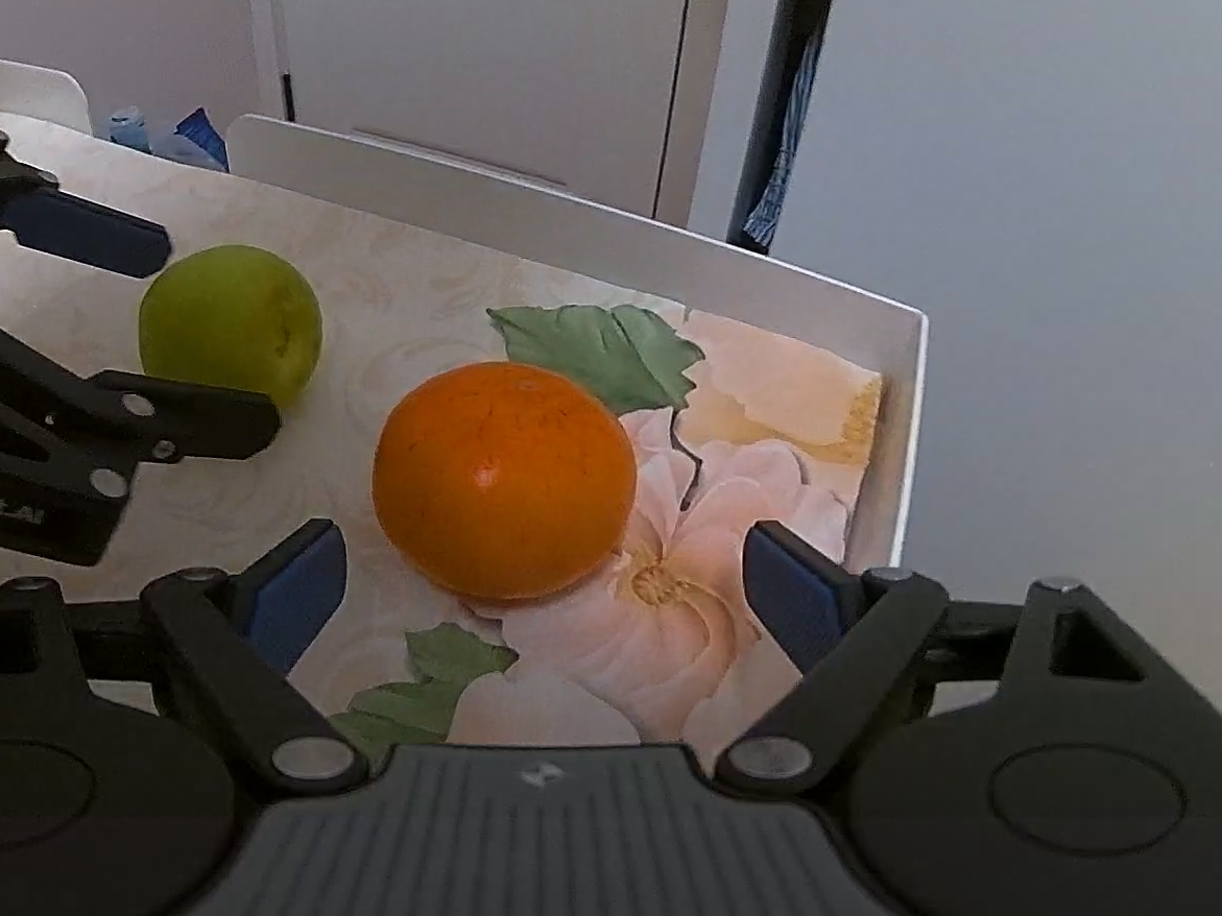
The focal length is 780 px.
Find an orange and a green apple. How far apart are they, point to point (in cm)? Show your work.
Orange: pixel (502, 477), depth ≈ 16.2 cm
Green apple: pixel (229, 316), depth ≈ 19.5 cm
Difference in the image plane ≈ 8.2 cm
Depth difference = 19.5 - 16.2 = 3.3 cm
Total distance = sqrt(difference in the image plane^2 + depth difference^2) = sqrt(8.2^2 + 3.3^2) = 8.8 cm
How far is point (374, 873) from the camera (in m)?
0.04
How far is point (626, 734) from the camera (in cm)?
16.3
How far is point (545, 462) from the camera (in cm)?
16.4
